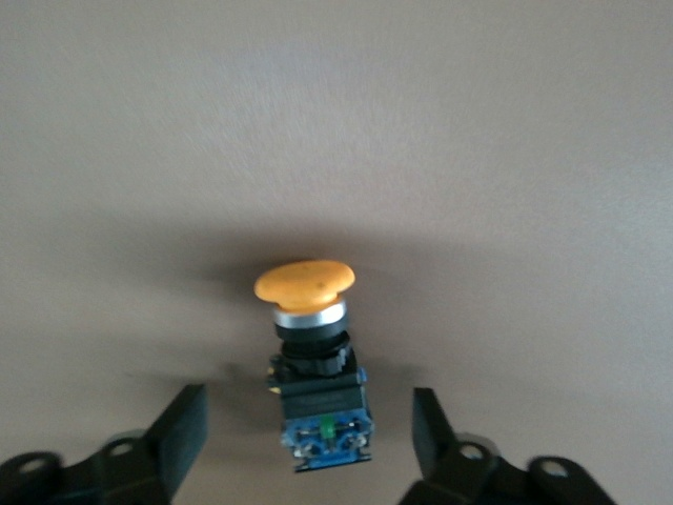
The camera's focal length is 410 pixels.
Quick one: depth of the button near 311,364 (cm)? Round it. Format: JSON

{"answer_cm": 16}

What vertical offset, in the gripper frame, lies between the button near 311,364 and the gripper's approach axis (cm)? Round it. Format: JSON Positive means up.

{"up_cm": 2}

